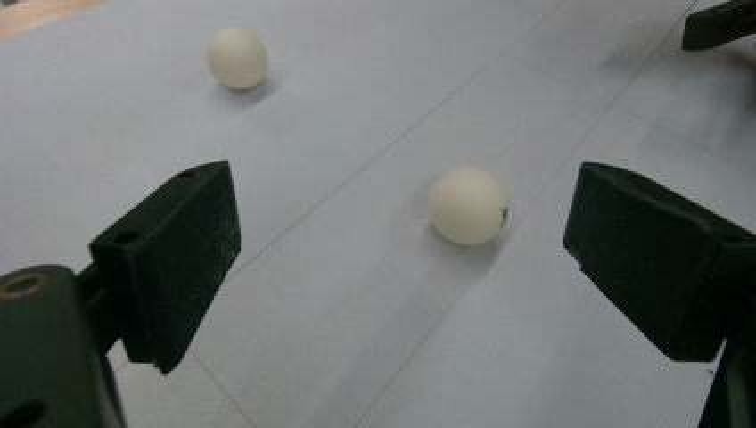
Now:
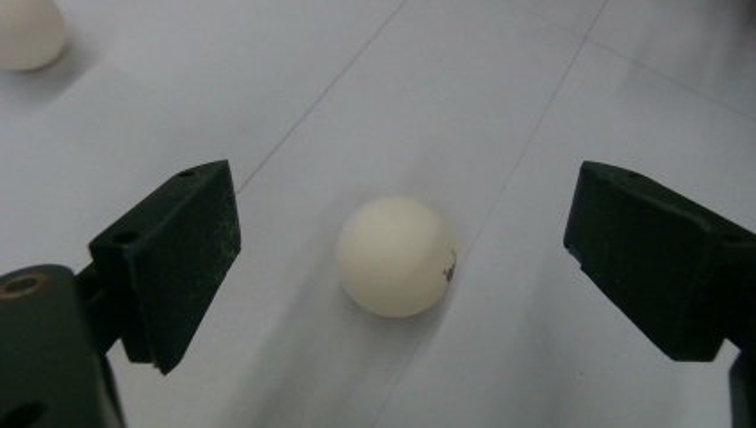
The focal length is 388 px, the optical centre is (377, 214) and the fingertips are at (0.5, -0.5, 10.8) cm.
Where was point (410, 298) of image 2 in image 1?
[475, 229]
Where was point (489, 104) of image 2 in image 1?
[535, 138]
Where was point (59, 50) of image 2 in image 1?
[260, 79]
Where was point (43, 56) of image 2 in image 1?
[253, 80]
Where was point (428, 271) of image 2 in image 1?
[491, 205]
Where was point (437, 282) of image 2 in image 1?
[496, 216]
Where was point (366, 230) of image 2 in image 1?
[453, 179]
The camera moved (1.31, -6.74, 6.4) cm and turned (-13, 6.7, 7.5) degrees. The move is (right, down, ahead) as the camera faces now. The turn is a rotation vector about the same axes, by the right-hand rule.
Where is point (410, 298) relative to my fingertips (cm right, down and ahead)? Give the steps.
In image 1: (475, 229)
Lens distortion: small
With the camera's turn undone = (475, 229) rotated by (13, -6.7, -7.5) degrees = (425, 131)
Disparity in y = 131 - 298 = -167 px
Pixels from centre = 131 - 214 = -83 px
Depth = (focal length * move down - pixels from centre * move ahead) / disparity = (388 * (-6.74) - (-83) * 6.4) / (-167) = (-2615.12 - (-531.2)) / (-167) = -2083.92 / (-167) = 12.5 cm
Right of the camera = (x - centre x) * depth / focal length = (410 - 377) * 12.5 / 388 = 1.1 cm
Down from the camera = (y - centre y) * depth / focal length = (298 - 214) * 12.5 / 388 = 2.7 cm
From the fingertips = (right, down, depth) - fingertips = (1.1, 2.7, 12.5) - (0.5, -0.5, 10.8) = (0.6, 3.2, 1.7) cm
Between the fingers? no
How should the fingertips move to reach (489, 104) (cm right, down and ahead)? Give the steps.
In image 1: (535, 138)
Lens distortion: small
With the camera's turn undone = (535, 138) rotated by (13, -6.7, -7.5) degrees = (477, 27)
Disparity in y = 27 - 104 = -77 px
Pixels from centre = 27 - 214 = -187 px
Depth = (focal length * move down - pixels from centre * move ahead) / disparity = (388 * (-6.74) - (-187) * 6.4) / (-77) = (-2615.12 - (-1196.8)) / (-77) = -1418.32 / (-77) = 18.4 cm
Right of the camera = (x - centre x) * depth / focal length = (489 - 377) * 18.4 / 388 = 5.3 cm
Down from the camera = (y - centre y) * depth / focal length = (104 - 214) * 18.4 / 388 = -5.2 cm
From the fingertips = (right, down, depth) - fingertips = (5.3, -5.2, 18.4) - (0.5, -0.5, 10.8) = (4.8, -4.7, 7.6) cm
Between the fingers? no
